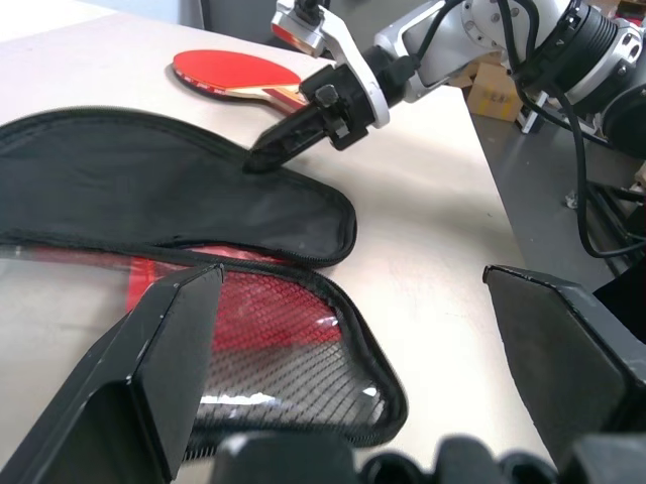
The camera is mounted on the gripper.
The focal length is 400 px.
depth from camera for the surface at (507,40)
Depth: 268 mm.
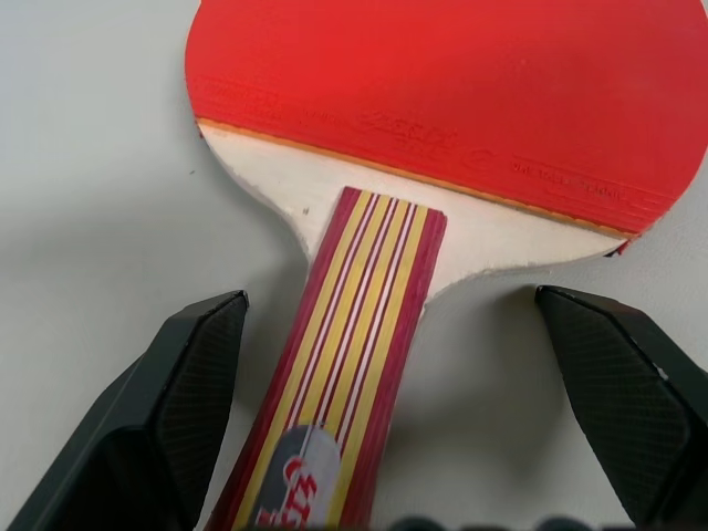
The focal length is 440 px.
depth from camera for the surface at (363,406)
Depth: 78 mm.
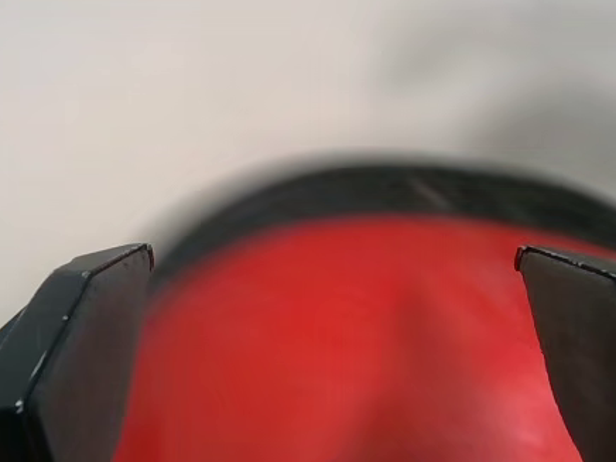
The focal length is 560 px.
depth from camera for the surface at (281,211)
Depth: 205 mm.
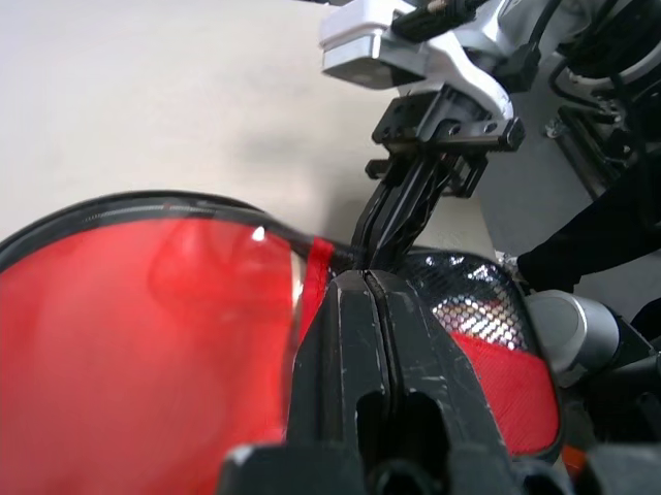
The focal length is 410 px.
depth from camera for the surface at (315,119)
Depth: 354 mm.
